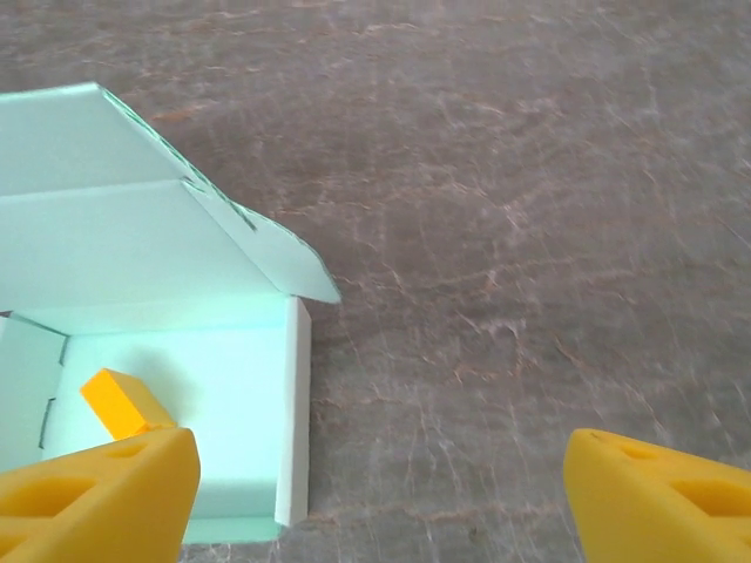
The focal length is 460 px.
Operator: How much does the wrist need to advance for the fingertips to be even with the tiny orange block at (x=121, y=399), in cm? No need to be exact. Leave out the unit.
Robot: 10
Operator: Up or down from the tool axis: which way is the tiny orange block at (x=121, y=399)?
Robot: down
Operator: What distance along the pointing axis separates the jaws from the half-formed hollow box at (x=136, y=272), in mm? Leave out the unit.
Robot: 103
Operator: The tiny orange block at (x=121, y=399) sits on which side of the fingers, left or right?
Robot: left
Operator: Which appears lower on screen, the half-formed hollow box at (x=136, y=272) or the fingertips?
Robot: the fingertips
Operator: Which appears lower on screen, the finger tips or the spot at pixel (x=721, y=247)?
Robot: the finger tips
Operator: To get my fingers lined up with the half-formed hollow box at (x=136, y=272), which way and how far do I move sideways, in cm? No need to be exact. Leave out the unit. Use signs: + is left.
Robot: 10
